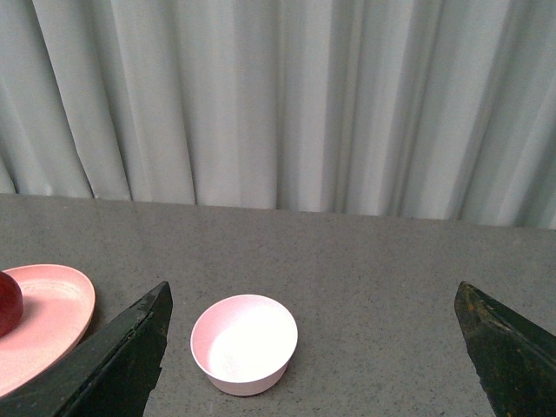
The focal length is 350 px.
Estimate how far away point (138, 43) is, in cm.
56.4
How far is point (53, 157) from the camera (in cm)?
70.6
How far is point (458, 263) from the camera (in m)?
0.576
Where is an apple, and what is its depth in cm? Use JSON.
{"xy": [8, 302], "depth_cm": 42.9}
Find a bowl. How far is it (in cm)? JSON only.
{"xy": [244, 343], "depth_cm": 43.9}
